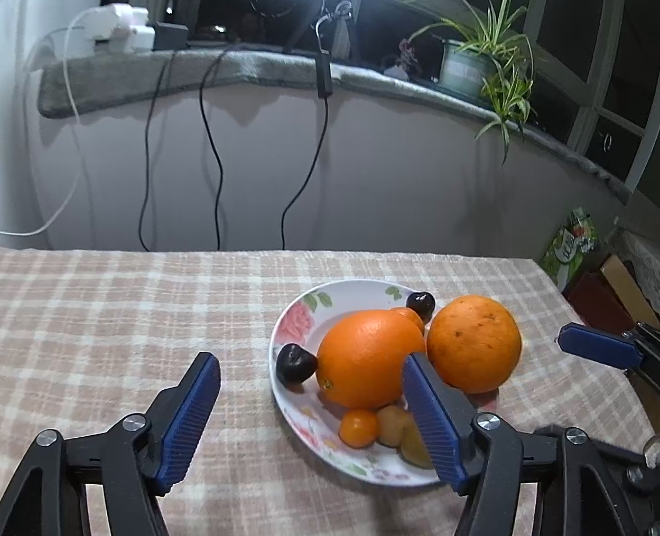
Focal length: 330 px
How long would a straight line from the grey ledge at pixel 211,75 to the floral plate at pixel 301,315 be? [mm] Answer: 330 millimetres
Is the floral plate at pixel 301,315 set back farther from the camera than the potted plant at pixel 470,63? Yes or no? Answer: No
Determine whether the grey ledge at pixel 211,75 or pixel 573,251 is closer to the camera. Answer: The grey ledge at pixel 211,75
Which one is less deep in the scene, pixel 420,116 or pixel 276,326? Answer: Pixel 276,326
